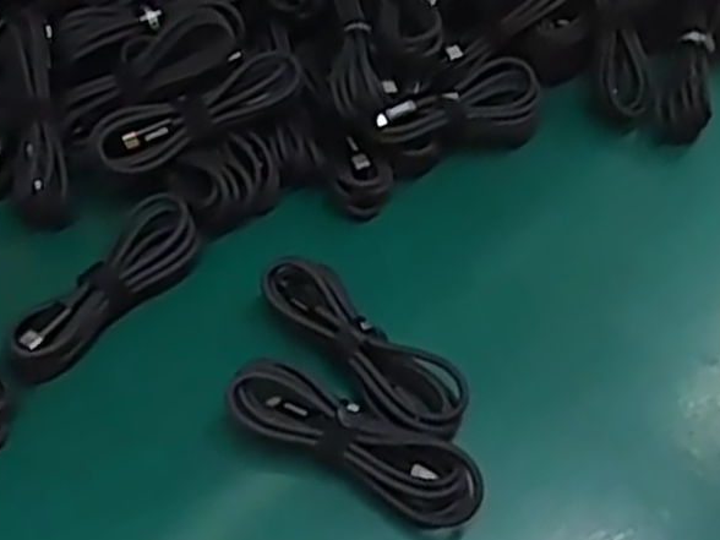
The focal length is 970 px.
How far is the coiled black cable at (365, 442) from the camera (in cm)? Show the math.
Edges: (237, 372), (479, 508)
Actual size ≈ 11.7 cm
Apparent size = sqrt((479 - 237)^2 + (508 - 372)^2) = 278 px
Depth = focal length * actual size / apparent size = 970 * 11.7 / 278 = 40.8 cm
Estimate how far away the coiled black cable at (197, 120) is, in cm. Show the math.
Edges: (97, 155), (302, 74)
Actual size ≈ 11.0 cm
Apparent size = sqrt((302 - 97)^2 + (155 - 74)^2) = 220 px
Depth = focal length * actual size / apparent size = 970 * 11.0 / 220 = 48.5 cm
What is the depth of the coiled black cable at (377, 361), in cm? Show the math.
Edges: (264, 272), (460, 425)
Actual size ≈ 11.1 cm
Apparent size = sqrt((460 - 264)^2 + (425 - 272)^2) = 249 px
Depth = focal length * actual size / apparent size = 970 * 11.1 / 249 = 43.2 cm
